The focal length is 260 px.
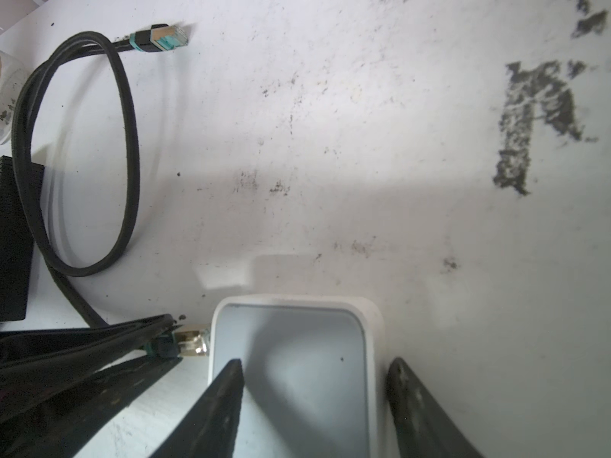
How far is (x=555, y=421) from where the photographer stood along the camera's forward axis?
7.5cm

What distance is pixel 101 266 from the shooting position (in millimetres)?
187

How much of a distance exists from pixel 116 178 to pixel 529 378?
26.2cm

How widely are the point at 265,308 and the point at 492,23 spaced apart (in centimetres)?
13.9

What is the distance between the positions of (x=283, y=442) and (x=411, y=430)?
4.5 cm

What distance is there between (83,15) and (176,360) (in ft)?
1.18

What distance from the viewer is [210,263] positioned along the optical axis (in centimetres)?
14.8

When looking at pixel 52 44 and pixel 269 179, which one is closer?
pixel 269 179

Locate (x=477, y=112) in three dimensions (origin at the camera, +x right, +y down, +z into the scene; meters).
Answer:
(0.067, -0.042, 0.096)

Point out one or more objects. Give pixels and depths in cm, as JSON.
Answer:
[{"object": "gold plug", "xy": [192, 342], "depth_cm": 12.1}]

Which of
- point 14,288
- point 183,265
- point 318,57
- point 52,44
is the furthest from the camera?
point 52,44

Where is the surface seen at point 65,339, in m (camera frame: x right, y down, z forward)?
(-0.112, 0.048, 0.126)

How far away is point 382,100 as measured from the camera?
11.4cm

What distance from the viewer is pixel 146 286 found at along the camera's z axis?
6.68 inches

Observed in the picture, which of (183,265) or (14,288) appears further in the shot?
(14,288)

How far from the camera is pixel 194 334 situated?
122mm

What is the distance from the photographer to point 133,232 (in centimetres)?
18.4

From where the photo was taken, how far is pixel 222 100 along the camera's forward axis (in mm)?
162
